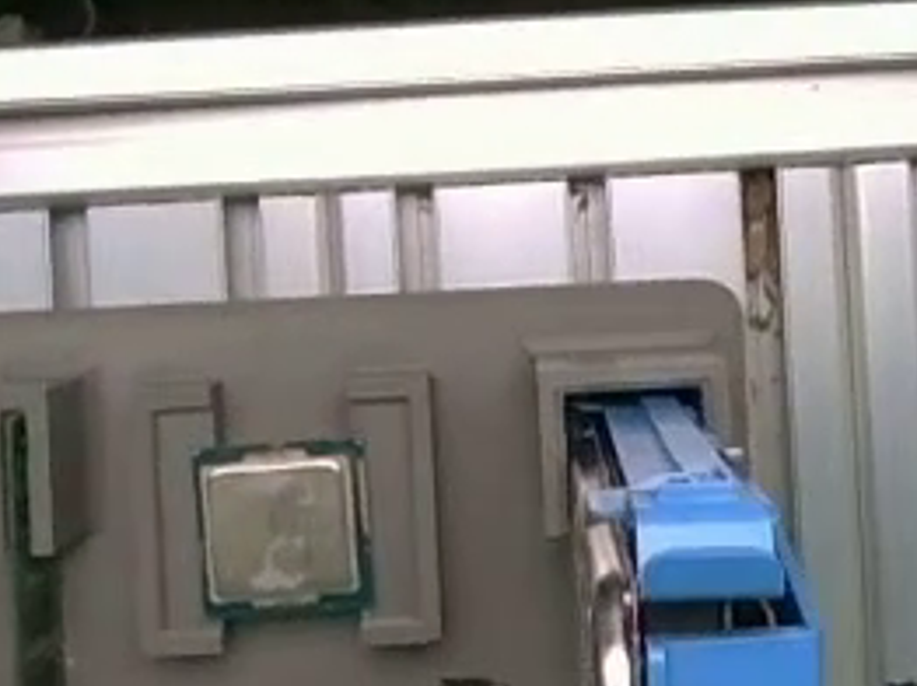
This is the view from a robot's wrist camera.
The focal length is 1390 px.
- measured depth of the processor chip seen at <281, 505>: 0.298 metres
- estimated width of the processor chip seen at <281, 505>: 0.035 metres
